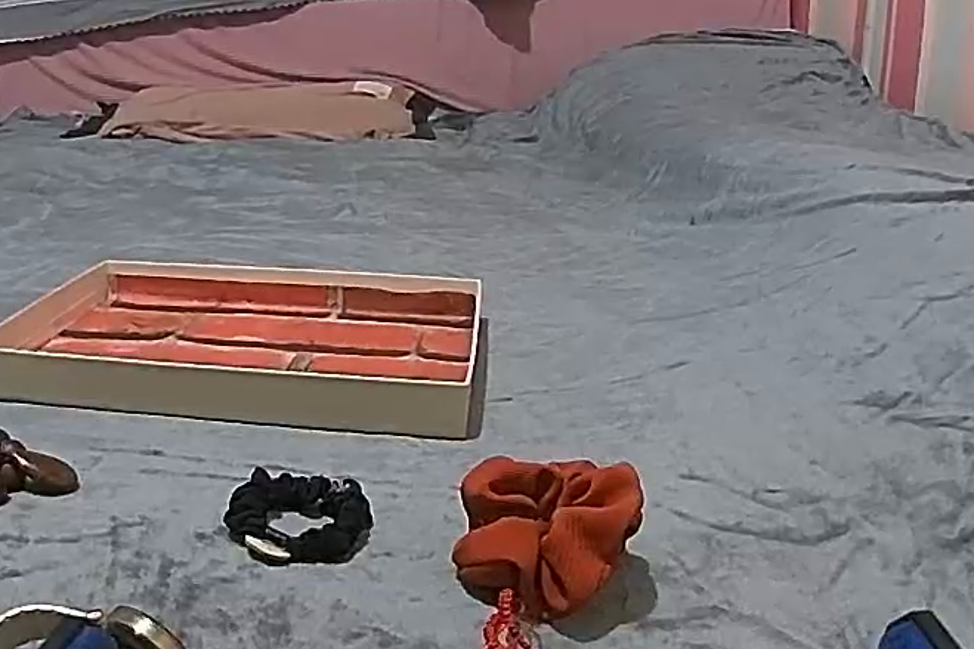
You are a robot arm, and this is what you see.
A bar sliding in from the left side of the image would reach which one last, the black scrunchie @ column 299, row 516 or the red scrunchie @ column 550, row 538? the red scrunchie
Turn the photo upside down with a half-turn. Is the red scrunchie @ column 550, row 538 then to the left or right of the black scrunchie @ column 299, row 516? left
